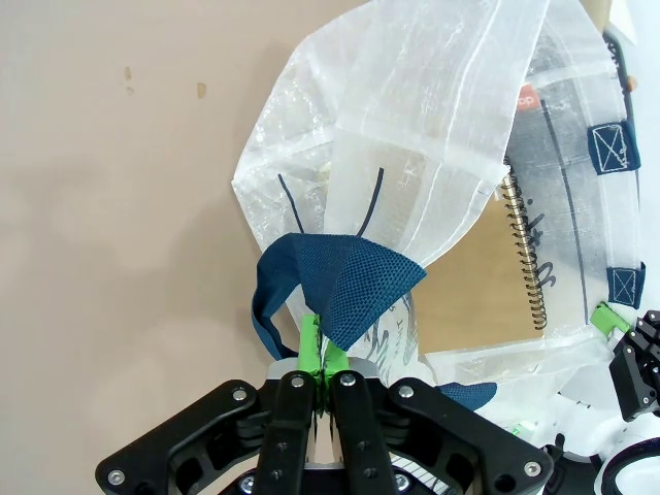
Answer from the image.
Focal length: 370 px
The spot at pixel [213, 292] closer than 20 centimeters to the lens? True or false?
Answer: False.
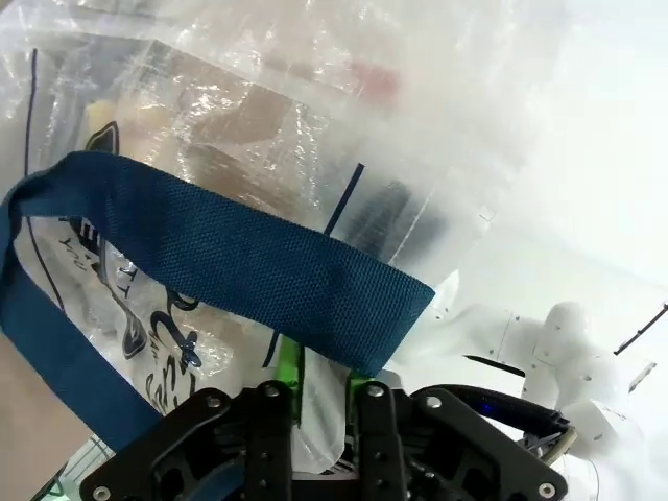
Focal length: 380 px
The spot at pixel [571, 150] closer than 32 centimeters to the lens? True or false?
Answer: False.
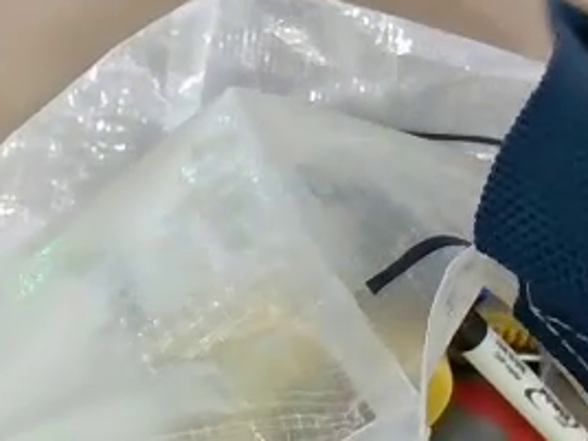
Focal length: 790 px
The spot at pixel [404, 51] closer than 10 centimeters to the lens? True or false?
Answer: False.
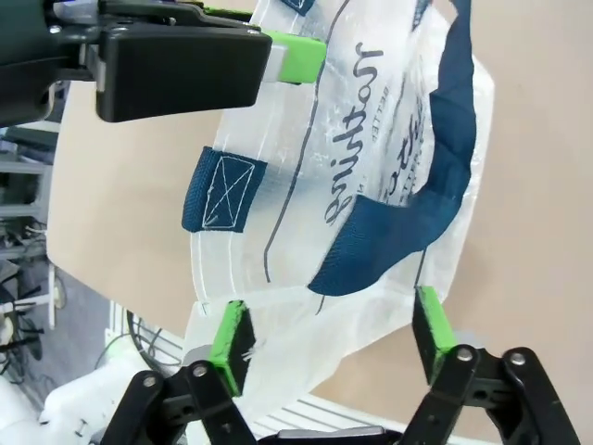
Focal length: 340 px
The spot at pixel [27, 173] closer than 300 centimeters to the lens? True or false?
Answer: True.
